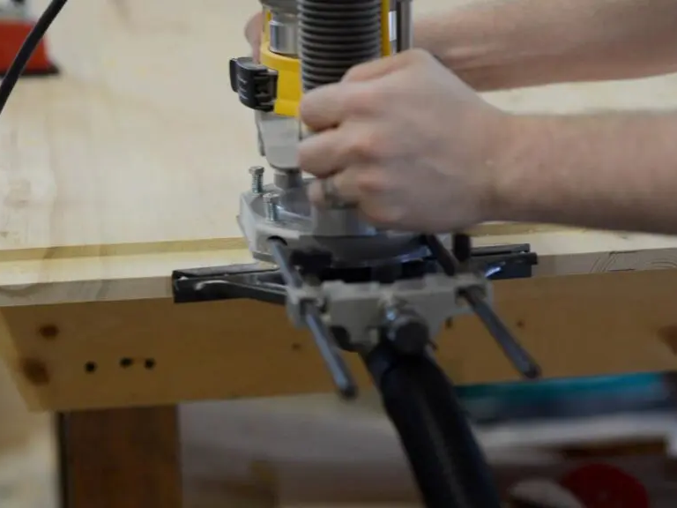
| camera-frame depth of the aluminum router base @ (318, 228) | 106 cm |
